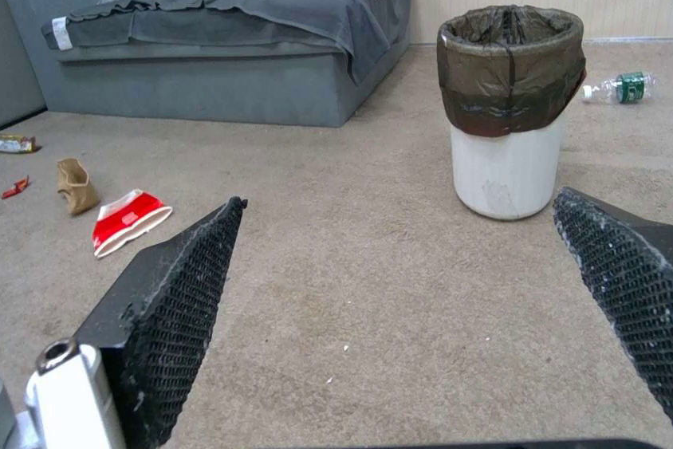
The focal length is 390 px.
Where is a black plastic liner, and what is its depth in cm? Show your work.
Position in the image: (509, 61)
Endpoints: (439, 75), (584, 65)
Span in pixels = √((584 - 439)² + (75 - 65)²) = 145 px
Physical span ≈ 25.3 cm
Depth = focal length × physical span / span in pixels = 390 × 25.3 / 145 = 68.0 cm
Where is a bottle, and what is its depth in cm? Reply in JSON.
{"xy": [631, 87], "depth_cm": 107.6}
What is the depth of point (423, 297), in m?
0.615
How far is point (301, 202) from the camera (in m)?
0.882
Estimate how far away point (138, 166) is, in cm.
113.8
